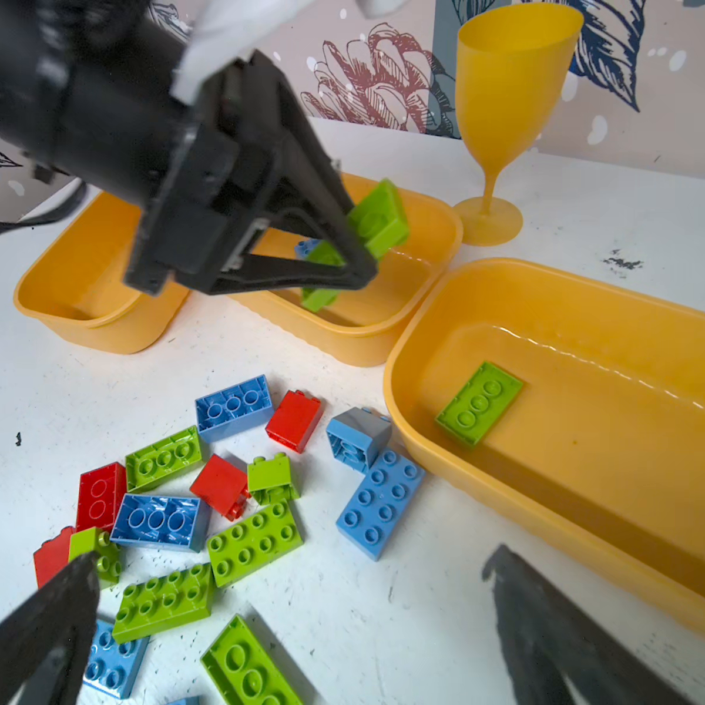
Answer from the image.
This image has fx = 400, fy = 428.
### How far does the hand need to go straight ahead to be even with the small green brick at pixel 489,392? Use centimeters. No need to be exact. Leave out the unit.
19

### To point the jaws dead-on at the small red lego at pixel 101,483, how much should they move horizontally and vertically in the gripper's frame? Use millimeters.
left: 155 / down: 149

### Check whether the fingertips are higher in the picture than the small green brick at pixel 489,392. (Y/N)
N

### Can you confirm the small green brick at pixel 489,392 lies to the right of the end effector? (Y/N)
Y

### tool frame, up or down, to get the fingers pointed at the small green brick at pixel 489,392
down

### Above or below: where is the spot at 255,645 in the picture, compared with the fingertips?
below

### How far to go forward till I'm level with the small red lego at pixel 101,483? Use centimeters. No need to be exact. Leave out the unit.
18

